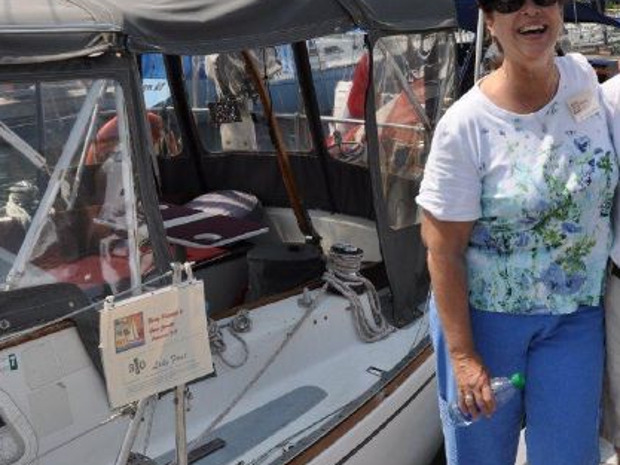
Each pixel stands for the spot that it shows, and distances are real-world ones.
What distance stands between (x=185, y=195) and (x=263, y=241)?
3.53 feet

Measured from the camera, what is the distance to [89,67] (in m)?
3.06

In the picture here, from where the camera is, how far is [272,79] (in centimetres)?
508

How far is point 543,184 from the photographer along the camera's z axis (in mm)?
2204

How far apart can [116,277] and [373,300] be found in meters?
1.39

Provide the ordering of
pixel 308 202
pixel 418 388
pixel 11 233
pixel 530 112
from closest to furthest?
pixel 530 112, pixel 11 233, pixel 418 388, pixel 308 202

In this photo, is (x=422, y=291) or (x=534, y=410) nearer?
(x=534, y=410)

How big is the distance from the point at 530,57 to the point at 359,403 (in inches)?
73.4

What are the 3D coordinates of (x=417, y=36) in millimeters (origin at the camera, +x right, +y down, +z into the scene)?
(513, -942, 4441)

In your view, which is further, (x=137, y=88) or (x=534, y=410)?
(x=137, y=88)

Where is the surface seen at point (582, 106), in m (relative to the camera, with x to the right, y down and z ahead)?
(0.67, -0.31, 2.26)

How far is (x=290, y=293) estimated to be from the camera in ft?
13.2

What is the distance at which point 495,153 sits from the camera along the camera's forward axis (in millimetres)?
2244

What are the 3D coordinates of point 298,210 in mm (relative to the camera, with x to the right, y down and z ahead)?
(-59, -118, 4923)

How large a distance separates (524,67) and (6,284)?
1.69 metres

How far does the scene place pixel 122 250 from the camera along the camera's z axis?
3209 millimetres

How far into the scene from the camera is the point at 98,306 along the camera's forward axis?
3054mm

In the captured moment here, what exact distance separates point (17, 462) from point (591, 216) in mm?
1829

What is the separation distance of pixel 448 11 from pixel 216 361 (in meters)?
2.18

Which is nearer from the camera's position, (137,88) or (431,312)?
(431,312)

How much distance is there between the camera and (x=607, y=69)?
13727 millimetres

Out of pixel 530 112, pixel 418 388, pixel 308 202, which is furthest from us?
pixel 308 202

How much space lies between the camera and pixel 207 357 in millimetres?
2630
